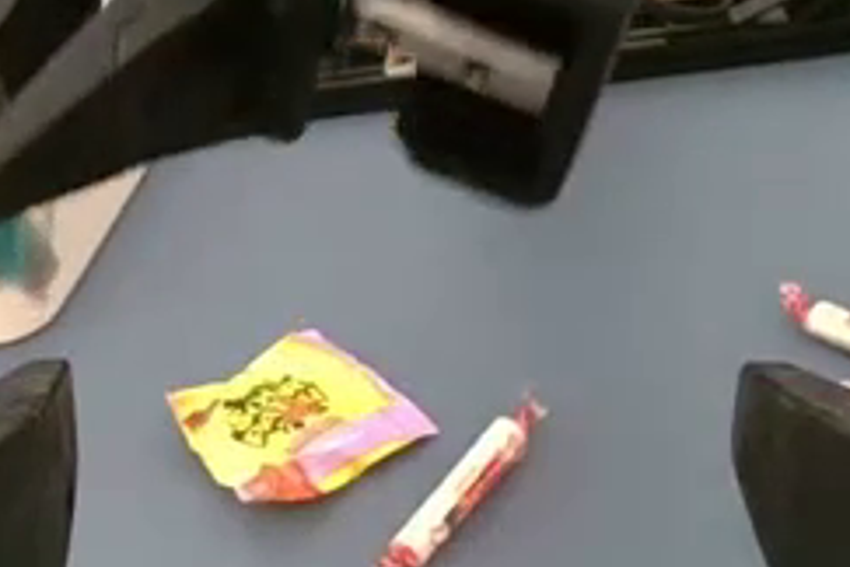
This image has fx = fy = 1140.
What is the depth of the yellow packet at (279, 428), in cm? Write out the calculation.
Physical span ≈ 7.5 cm
Edge pixels: (205, 465), (384, 378)
Apparent span = √((384 − 205)² + (465 − 378)²) = 199 px
Depth = focal length × physical span ÷ apparent span = 1140 × 7.5 ÷ 199 = 43.0 cm
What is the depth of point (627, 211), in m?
0.49
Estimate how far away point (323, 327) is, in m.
0.47
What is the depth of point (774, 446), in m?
0.10
